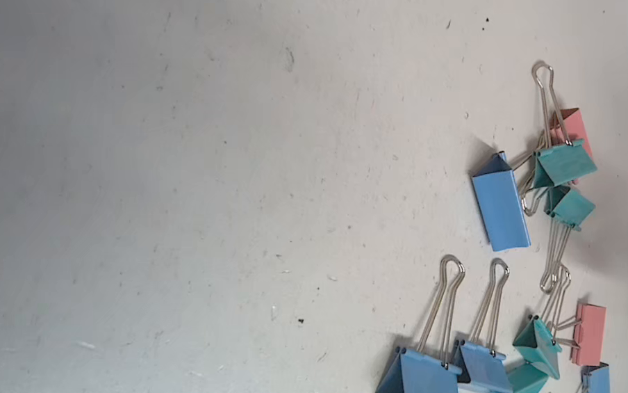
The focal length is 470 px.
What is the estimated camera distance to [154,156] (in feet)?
0.589

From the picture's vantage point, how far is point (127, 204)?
0.176 m

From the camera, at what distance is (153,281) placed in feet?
0.596

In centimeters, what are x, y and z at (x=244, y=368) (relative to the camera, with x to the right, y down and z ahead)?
(-2.4, 6.5, 20.1)

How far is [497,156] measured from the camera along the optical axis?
0.277 meters

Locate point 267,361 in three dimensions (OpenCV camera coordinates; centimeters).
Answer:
(-1.6, 6.5, 20.6)

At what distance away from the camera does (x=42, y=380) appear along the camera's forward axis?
0.167m

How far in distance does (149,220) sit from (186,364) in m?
0.050

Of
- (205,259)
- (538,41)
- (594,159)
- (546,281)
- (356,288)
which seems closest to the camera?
(205,259)

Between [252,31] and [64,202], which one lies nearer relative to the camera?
[64,202]

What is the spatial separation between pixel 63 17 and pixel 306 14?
8.2 centimetres

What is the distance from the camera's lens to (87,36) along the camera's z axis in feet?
0.552

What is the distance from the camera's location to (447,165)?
0.861 feet

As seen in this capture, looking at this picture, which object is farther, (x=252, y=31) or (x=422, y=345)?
(x=422, y=345)

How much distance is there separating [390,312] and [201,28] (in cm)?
14.8

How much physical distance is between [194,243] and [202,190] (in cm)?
1.8

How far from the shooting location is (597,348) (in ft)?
1.274

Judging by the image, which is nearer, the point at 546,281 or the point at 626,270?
the point at 546,281

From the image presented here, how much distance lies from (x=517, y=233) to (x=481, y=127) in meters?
0.067

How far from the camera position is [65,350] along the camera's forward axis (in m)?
0.170

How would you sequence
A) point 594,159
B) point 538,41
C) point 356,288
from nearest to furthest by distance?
point 356,288 → point 538,41 → point 594,159

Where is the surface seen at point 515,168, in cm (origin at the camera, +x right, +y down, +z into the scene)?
(13.9, -1.8, 30.0)

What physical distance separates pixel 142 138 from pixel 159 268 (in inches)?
1.63
